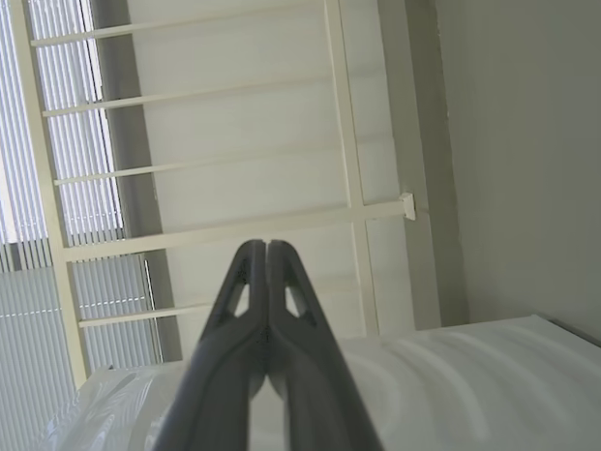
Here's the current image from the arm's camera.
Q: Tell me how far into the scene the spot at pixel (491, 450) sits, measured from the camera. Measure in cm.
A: 50.5
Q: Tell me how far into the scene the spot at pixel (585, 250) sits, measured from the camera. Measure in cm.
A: 76.9
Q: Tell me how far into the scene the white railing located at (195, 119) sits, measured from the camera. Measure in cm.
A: 113.2
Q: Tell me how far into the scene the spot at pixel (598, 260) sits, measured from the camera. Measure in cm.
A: 74.2
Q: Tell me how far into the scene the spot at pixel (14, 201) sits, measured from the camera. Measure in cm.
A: 113.1
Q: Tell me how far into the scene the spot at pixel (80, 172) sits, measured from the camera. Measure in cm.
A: 111.3
